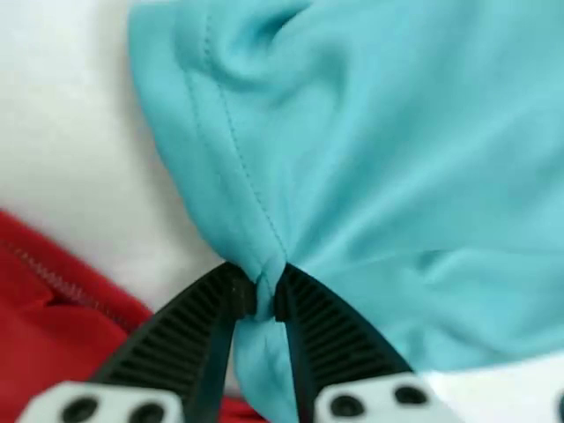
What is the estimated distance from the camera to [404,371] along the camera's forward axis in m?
0.082

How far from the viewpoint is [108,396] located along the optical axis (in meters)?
0.072

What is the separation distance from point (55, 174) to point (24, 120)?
0.019 metres

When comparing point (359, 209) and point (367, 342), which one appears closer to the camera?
point (367, 342)

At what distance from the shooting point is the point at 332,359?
8.6 centimetres

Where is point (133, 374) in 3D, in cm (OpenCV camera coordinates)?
(-3.0, 3.3, 8.1)

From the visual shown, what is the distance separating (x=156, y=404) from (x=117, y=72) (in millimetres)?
92

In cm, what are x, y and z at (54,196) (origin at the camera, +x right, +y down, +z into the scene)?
(-7.7, -0.5, 13.6)

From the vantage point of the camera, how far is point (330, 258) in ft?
0.458

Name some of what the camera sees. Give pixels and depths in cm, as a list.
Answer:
- teal shirt (379,159): 13.4 cm
- red shirt (54,326): 14.4 cm

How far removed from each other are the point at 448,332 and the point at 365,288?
0.043 metres

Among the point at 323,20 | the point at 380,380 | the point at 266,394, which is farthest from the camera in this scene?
the point at 266,394

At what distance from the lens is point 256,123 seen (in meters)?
0.122

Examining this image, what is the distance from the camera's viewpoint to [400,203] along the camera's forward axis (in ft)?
0.451

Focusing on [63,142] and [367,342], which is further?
[63,142]

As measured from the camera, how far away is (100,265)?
0.149m

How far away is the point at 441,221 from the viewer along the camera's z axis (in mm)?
145

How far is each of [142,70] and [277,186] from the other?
0.051 m
